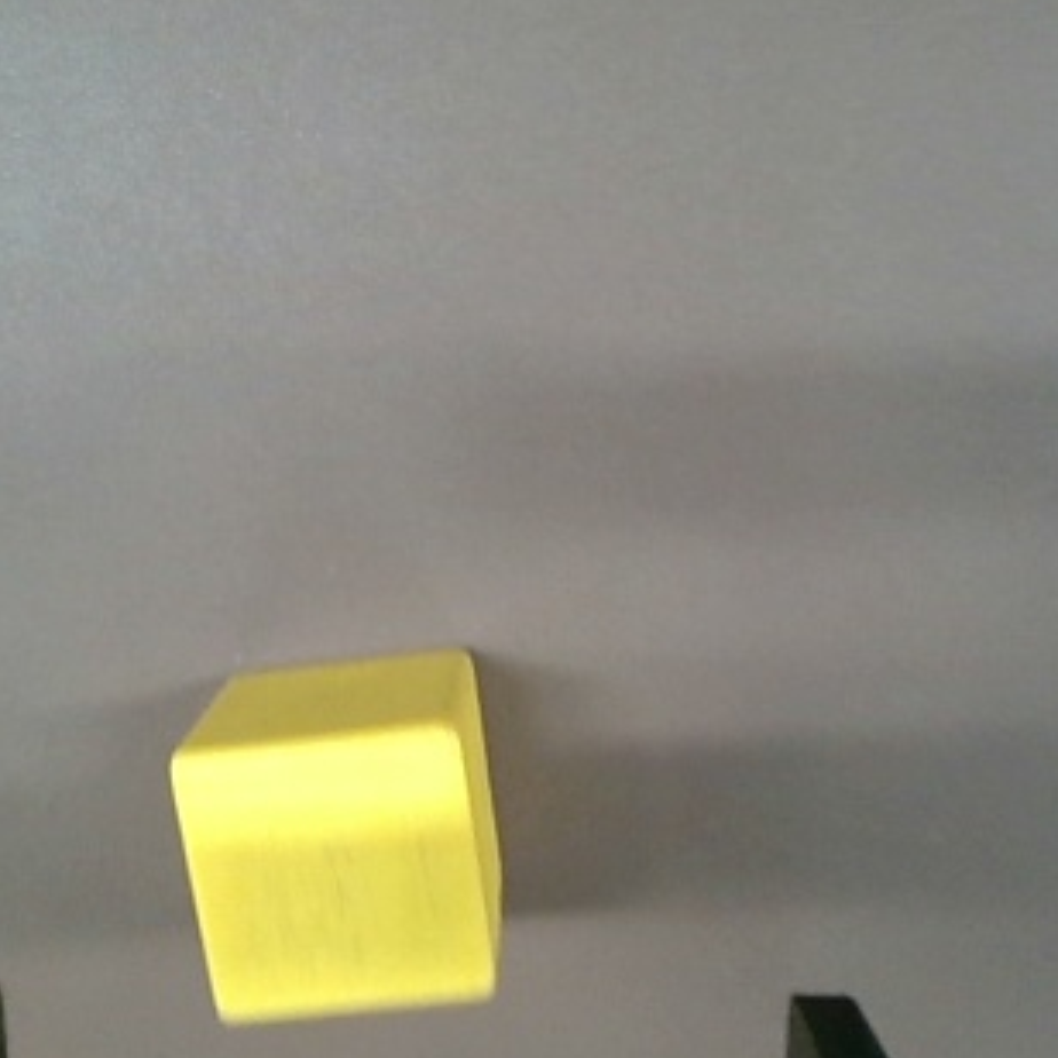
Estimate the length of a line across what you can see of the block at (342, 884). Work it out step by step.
Real size ≈ 6.6 cm
Opposite edges: (318, 663), (357, 1011)
Size in the image = √((357 − 318)² + (1011 − 663)²) = 350 px
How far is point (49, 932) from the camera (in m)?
0.28
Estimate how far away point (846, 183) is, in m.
0.25
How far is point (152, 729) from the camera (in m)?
0.27
